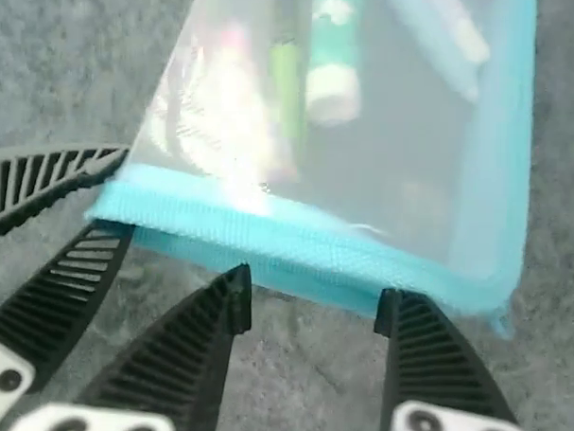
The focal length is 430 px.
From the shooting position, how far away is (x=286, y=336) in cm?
24.9

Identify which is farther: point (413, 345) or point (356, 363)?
point (356, 363)

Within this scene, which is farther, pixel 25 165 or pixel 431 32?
pixel 431 32

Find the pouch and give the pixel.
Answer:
(376, 128)

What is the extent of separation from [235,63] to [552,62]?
17.9 cm

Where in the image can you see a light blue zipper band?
(264,236)

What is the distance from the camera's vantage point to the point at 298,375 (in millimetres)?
253

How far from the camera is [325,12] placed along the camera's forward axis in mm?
180

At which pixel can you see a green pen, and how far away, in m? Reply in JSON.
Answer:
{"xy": [284, 71], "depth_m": 0.177}

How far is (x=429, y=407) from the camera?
0.231 ft

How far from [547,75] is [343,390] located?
213mm

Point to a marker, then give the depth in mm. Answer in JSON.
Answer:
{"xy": [334, 52], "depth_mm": 180}

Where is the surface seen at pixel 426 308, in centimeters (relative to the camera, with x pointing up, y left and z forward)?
(-2.2, -3.3, 10.2)

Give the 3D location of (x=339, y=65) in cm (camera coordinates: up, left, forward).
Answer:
(6.3, -2.2, 18.0)

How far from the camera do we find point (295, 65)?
0.582 feet

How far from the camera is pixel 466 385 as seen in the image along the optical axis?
79 millimetres

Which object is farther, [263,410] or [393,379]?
[263,410]

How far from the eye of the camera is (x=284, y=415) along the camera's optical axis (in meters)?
0.26

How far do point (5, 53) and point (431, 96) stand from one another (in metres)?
0.21

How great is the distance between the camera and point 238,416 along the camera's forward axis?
0.26 meters
